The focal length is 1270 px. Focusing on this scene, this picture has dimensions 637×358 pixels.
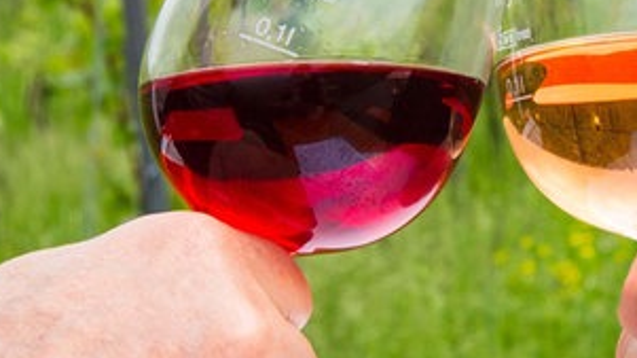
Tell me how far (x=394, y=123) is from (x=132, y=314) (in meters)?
0.17

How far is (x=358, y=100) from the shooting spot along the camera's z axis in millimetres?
676

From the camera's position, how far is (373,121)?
68 cm

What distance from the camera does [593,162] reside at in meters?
0.76

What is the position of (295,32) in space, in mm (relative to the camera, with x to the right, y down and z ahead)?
(-12, -75, 664)

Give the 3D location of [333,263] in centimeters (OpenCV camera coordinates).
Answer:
(4, 20, 305)

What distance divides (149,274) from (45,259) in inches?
2.3

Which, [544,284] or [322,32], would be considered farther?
[544,284]

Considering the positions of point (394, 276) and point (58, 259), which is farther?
point (394, 276)

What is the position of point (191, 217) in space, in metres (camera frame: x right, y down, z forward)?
(-0.07, 0.02, 0.70)

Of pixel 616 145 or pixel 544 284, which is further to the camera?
pixel 544 284

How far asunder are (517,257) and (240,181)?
230cm

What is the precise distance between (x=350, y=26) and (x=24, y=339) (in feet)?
0.74

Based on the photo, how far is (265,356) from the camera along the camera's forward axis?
689 mm

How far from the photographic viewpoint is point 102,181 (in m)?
2.94

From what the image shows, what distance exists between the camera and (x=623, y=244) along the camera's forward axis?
291 centimetres

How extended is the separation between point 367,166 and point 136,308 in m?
0.14

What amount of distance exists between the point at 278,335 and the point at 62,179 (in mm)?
3223

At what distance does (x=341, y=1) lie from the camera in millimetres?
664

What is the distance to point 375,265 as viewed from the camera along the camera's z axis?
302cm

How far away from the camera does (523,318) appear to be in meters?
2.86
